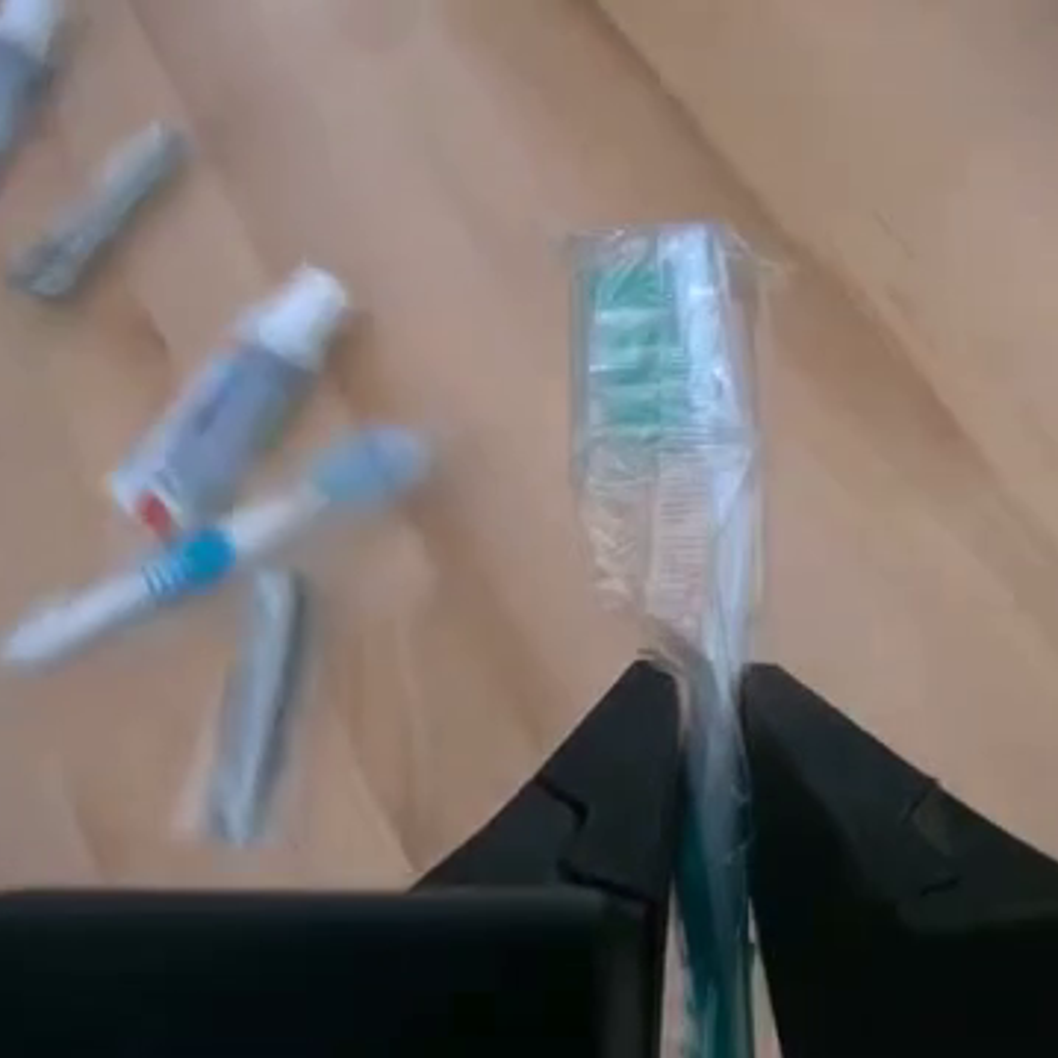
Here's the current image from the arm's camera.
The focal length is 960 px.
[request] If the arm reached for the image centre instead of the toothpaste tube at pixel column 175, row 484, which way would it be off from the toothpaste tube, right or left?
Options: right | left
[reply] right
[request] Which border of the frame, left or right, lies nearest the toothpaste tube?
Options: left | right
[reply] left
